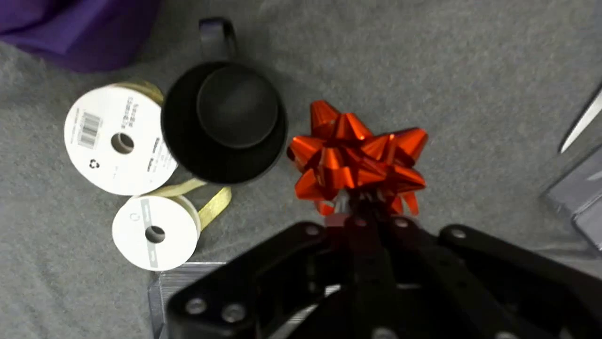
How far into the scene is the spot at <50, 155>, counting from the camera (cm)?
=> 33.0 cm
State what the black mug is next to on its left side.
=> The black mug is next to a white spool of ribbon with a barcode on it.
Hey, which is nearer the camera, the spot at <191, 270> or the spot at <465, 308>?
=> the spot at <465, 308>
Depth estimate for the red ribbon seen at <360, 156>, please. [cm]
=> 15.0 cm
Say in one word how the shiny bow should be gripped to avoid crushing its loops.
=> Gently
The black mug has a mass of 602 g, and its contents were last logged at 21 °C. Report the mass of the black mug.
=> 602 g
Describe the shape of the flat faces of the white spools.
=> They are round, with a hole in the center.
